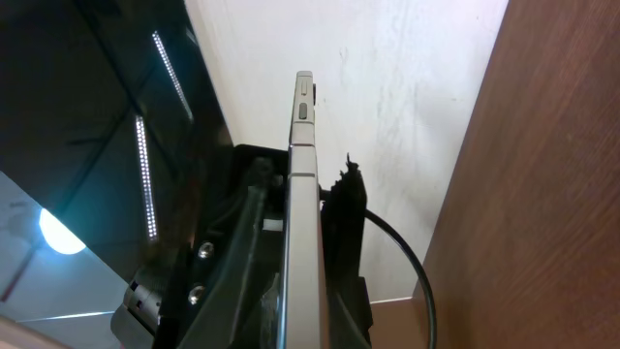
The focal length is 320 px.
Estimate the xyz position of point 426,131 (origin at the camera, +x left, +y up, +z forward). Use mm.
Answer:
(-194, 68, 510)

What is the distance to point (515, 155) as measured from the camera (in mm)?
395

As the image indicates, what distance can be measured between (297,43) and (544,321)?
0.454 m

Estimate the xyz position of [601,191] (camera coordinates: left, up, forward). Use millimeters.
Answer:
(-265, -16, 281)

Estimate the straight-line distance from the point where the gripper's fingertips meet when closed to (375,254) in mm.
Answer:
723

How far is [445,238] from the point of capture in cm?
65.0

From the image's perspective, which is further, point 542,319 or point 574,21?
point 542,319

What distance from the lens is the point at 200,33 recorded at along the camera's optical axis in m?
0.390

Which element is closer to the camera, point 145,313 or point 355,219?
point 355,219

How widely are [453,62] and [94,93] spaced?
52.0cm

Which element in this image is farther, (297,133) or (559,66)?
(559,66)

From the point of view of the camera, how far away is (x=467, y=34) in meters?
0.401

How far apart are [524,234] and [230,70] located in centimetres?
43.8

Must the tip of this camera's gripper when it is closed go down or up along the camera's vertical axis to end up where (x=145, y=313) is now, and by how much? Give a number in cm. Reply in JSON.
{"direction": "down", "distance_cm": 6.1}

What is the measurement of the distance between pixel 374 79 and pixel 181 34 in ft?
0.872

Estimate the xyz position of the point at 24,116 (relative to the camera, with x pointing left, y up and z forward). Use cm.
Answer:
(43.4, 8.7, 47.9)

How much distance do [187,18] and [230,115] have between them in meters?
0.139

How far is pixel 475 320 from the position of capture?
1.820 feet

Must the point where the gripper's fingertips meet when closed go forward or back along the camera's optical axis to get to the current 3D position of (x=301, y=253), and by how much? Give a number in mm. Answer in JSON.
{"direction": "back", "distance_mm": 19}

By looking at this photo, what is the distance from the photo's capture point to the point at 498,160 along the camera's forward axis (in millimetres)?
432

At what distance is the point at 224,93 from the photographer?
0.449 m

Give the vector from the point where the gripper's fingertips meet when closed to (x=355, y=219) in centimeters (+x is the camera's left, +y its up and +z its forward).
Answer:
(-1.8, 1.8, 2.1)

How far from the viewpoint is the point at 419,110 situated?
0.480 metres

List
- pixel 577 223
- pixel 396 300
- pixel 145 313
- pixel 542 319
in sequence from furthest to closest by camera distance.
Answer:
pixel 396 300 > pixel 542 319 > pixel 577 223 > pixel 145 313

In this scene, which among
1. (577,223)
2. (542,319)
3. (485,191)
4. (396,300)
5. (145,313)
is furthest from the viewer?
(396,300)

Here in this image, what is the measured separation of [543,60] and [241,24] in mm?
341

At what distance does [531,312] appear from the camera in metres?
0.395
